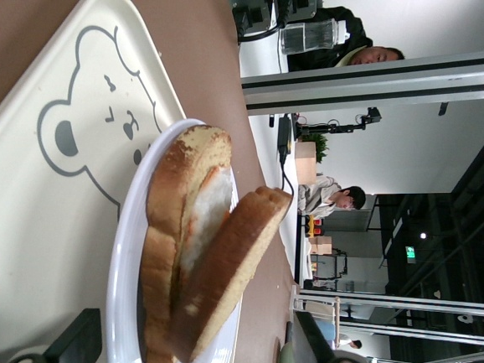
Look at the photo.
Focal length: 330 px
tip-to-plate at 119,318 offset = Left by 3 cm, up by 2 cm, back by 2 cm
